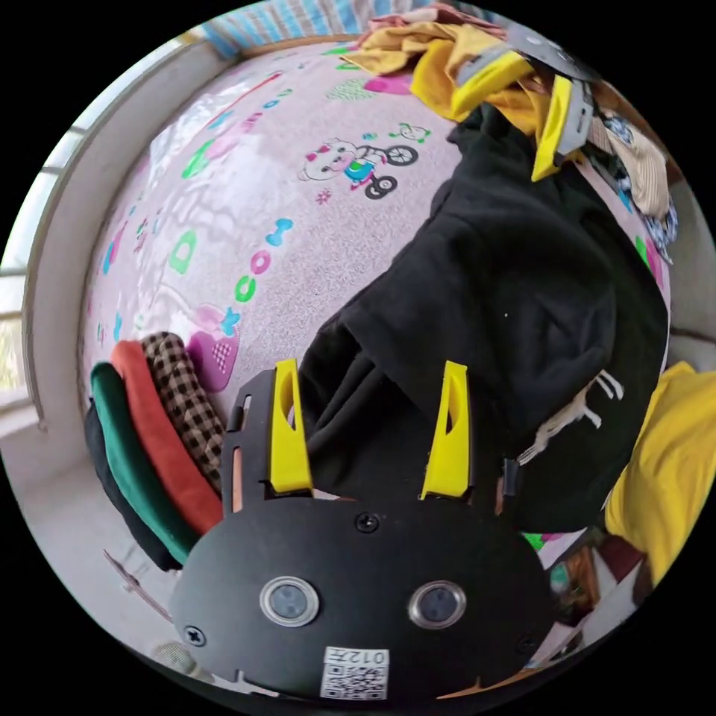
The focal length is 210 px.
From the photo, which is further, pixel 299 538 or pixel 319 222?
pixel 319 222

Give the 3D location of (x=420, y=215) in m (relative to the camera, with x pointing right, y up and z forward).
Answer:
(0.075, 0.187, 0.217)

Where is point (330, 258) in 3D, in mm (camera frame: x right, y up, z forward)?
(-38, 133, 242)

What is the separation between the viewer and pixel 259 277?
26.0 centimetres

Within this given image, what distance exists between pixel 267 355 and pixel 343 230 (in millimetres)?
192

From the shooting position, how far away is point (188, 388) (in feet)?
0.78

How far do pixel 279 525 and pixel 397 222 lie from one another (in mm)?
291

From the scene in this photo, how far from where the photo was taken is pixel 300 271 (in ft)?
0.82

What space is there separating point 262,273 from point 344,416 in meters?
0.23

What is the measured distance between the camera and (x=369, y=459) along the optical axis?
21.7 cm

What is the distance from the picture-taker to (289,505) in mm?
49

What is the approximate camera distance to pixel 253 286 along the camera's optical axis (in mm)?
263

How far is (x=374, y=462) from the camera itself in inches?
8.50

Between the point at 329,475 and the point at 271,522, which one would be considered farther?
the point at 329,475

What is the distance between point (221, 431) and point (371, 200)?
1.249ft

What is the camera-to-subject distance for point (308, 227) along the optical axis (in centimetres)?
24.2

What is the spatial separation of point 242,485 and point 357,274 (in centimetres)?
23.8

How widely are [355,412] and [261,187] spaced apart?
373 millimetres

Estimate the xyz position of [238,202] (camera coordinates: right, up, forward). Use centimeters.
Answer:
(-20.7, 27.3, 25.3)

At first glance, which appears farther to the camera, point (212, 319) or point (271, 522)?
point (212, 319)

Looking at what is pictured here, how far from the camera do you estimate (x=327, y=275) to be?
0.803ft
